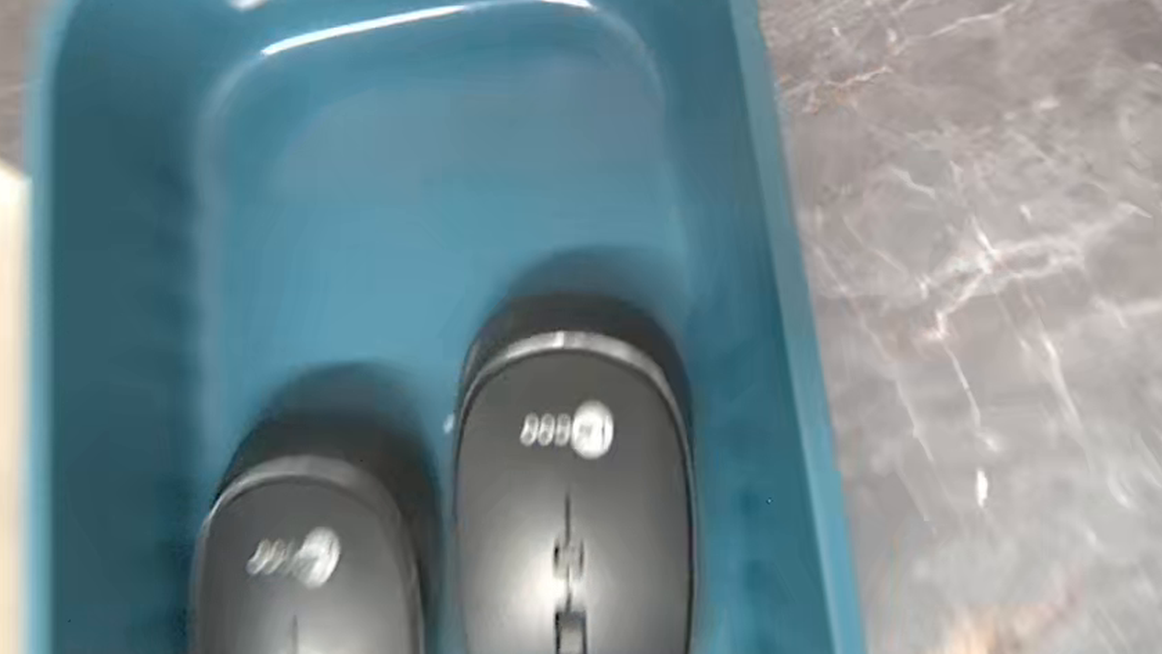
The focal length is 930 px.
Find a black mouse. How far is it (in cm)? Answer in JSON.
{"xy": [568, 431], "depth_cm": 21.2}
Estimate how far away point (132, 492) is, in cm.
22.6
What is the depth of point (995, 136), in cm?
23.9
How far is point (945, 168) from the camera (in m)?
0.240
